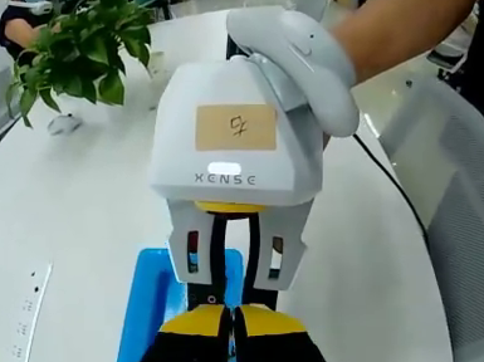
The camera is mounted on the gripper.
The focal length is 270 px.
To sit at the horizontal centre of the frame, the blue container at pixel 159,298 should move right.
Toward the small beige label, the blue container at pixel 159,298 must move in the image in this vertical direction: up.
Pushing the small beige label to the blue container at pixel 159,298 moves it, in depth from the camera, farther
